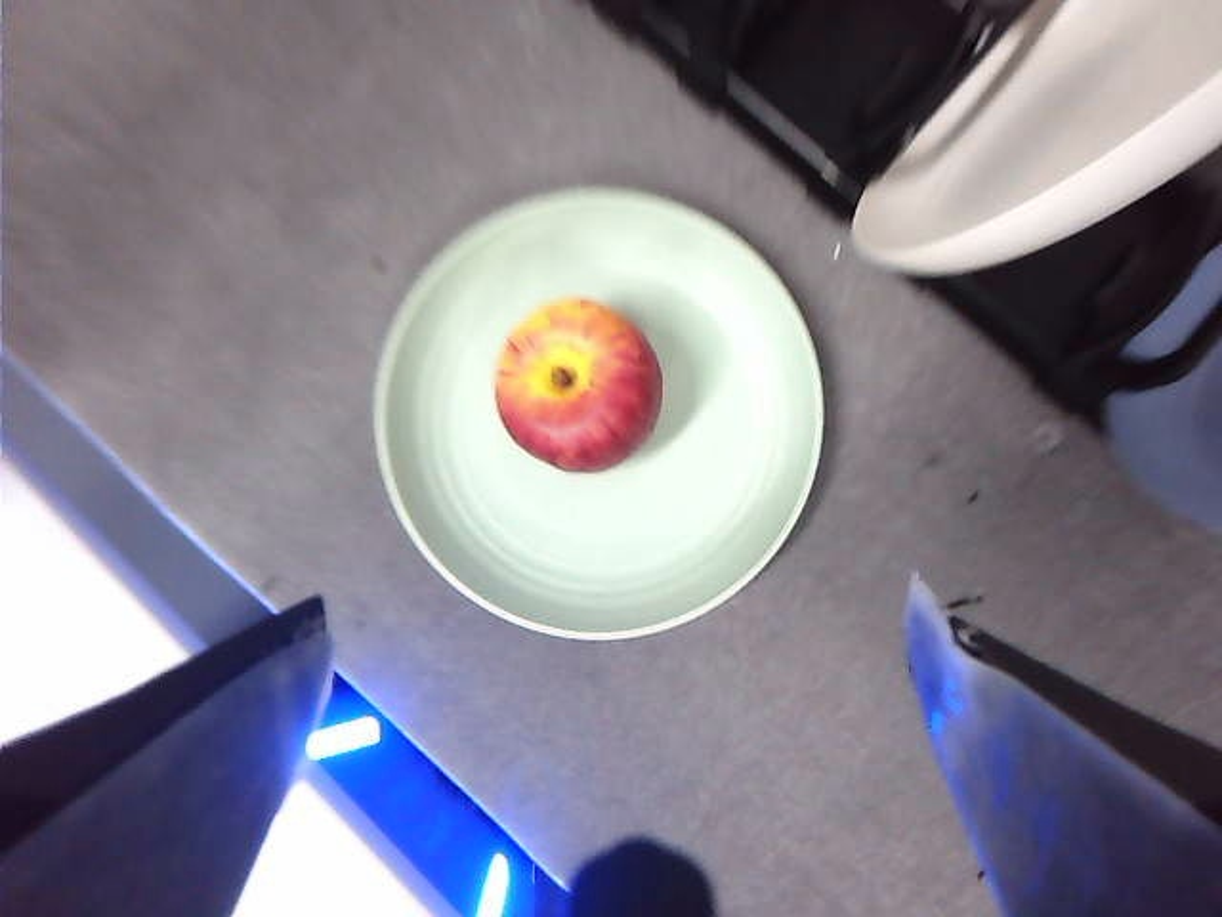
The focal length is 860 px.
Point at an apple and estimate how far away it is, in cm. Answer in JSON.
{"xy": [579, 373], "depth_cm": 34.2}
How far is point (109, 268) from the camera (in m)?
0.418
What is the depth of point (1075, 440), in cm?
40.3
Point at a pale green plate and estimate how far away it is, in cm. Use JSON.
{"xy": [631, 549], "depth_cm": 39.8}
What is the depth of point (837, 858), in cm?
38.6
